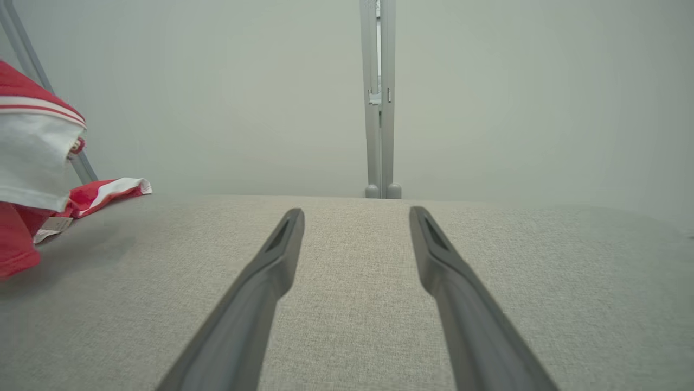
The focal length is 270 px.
The camera's distance to pixel (369, 124) comes out to 622 millimetres.
Between pixel (187, 321) and pixel (369, 124), the distance is 514 millimetres.
Seen from the camera, of pixel (52, 153) and pixel (528, 166) the further one is pixel (528, 166).
Looking through the camera, pixel (619, 103) is about 511 millimetres away.
Between pixel (443, 84) and pixel (187, 321), the one that lies farther from the camera is pixel (443, 84).
